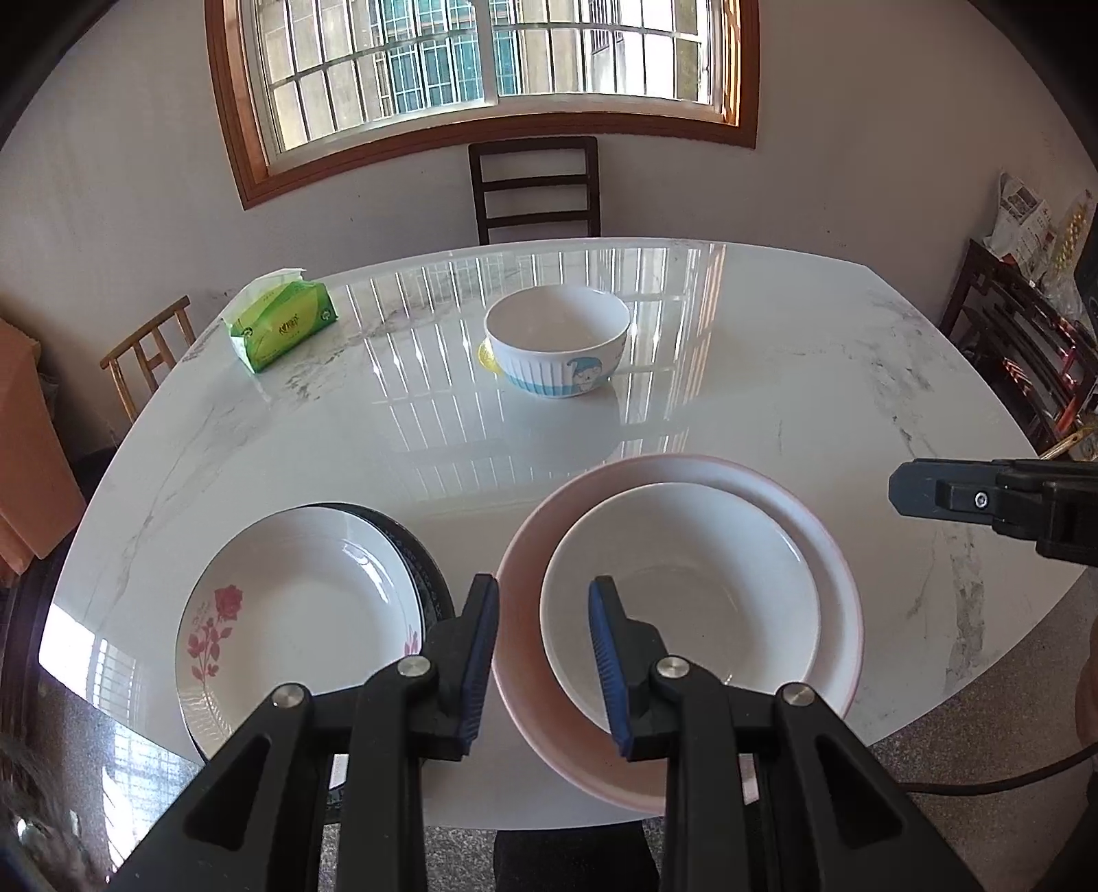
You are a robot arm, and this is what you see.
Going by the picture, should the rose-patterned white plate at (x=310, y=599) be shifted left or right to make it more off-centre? left
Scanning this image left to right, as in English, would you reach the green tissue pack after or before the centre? before
